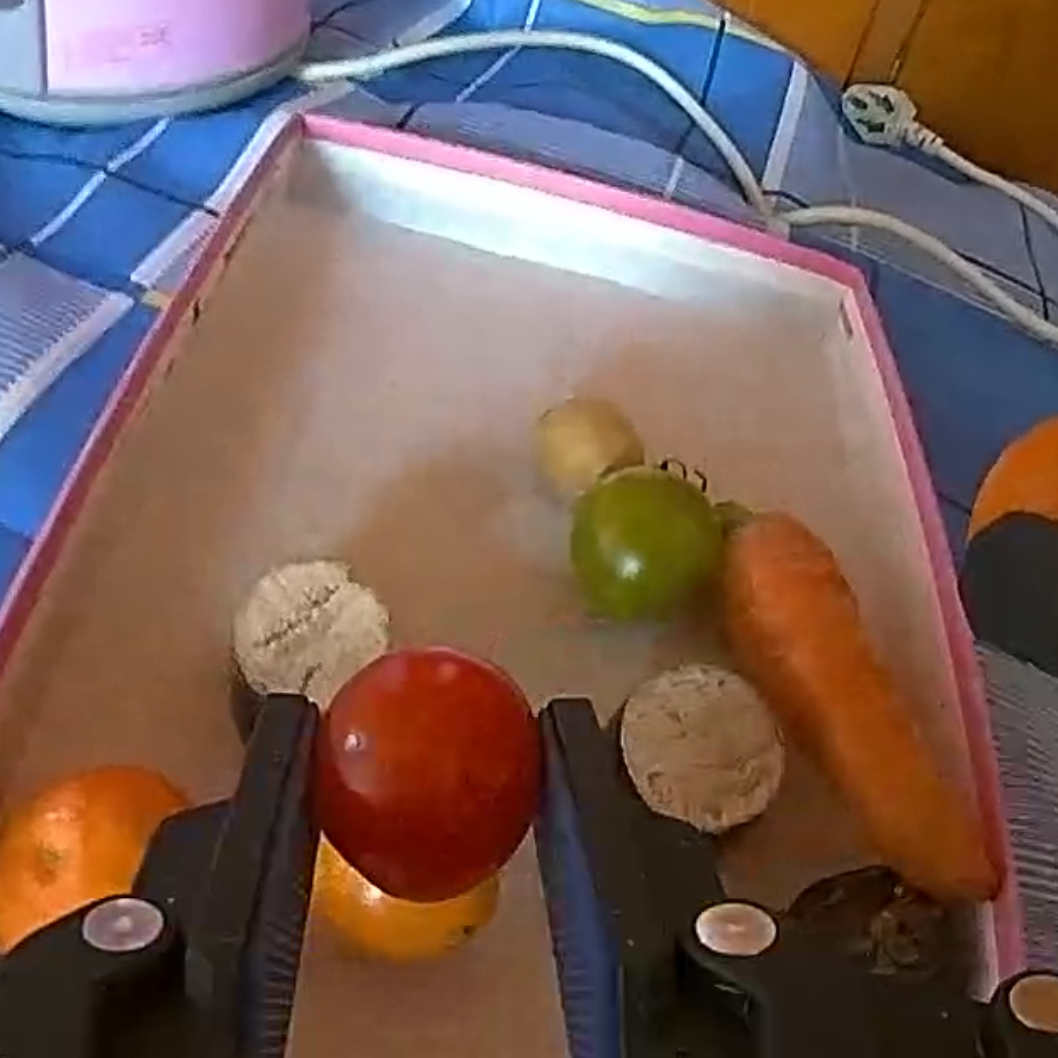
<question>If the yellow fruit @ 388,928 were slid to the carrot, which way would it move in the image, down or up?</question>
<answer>up</answer>
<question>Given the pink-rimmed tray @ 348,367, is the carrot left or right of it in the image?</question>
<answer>right</answer>
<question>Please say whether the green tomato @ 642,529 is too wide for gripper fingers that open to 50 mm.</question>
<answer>nope</answer>
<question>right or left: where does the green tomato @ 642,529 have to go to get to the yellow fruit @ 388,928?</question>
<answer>left</answer>
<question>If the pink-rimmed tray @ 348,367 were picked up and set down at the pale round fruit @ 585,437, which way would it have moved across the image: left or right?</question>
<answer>right</answer>
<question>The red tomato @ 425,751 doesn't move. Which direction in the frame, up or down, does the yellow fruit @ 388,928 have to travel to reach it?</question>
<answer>up</answer>
